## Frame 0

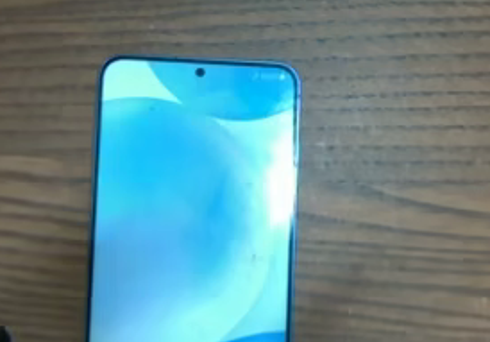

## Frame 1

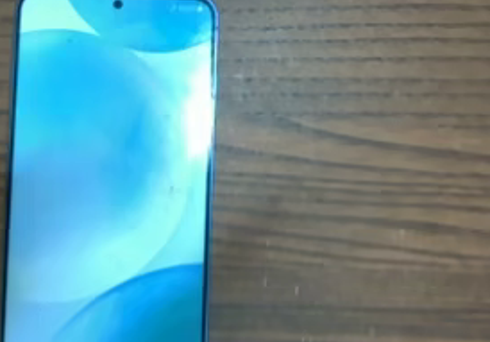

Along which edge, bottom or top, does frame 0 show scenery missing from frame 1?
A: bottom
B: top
B
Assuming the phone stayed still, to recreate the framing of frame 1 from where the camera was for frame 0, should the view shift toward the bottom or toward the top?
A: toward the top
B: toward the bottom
B
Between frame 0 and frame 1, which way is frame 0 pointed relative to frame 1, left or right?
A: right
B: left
B
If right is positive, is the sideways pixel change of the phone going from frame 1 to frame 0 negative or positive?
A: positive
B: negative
A
